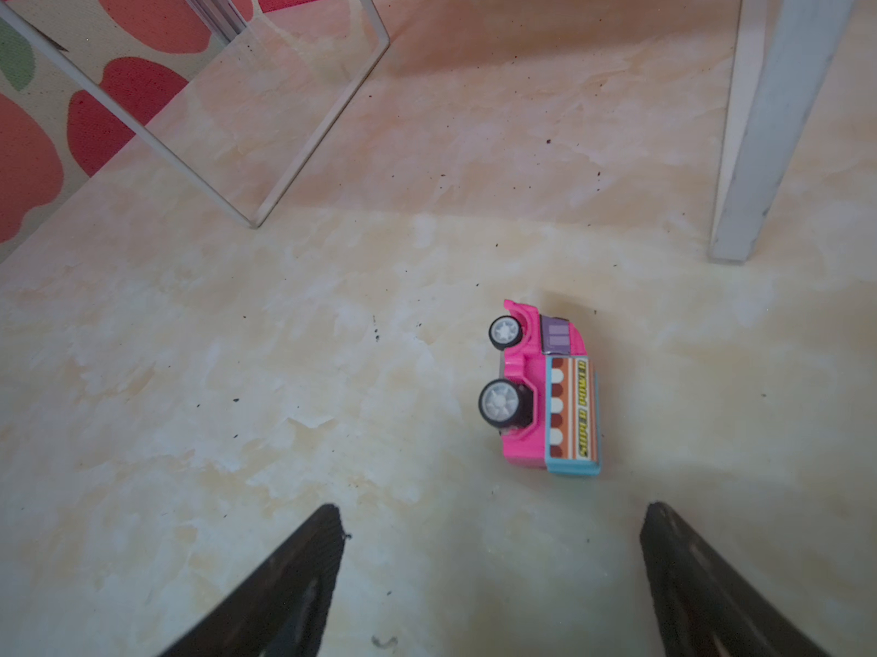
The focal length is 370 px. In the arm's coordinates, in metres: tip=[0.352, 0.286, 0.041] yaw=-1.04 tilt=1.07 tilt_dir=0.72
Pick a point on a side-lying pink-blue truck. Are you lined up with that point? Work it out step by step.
Side-lying pink-blue truck: pixel (547, 392)
Spot straight below the gripper: (517, 535)
Offset right in the image ≈ 0.018 m
Offset up in the image ≈ 0.032 m
Image right, in the arm's axes = (cos(yaw), sin(yaw)) = (cos(-1.04), sin(-1.04)) = (0.506, -0.862)
Image up, in the arm's axes = (-sin(yaw), cos(yaw)) = (0.862, 0.506)
Move = offset right × image right + offset up × image up = 0.018 × (0.506, -0.862) + 0.032 × (0.862, 0.506) = (0.037, 0.001) m
Target = tip + move = (0.352, 0.286) + (0.037, 0.001) = (0.389, 0.287) m
Length of the move = √(0.037² + 0.001²) = 0.037 m
Lined up (within 0.02 m)? 0.037 ≥ 0.02, so no
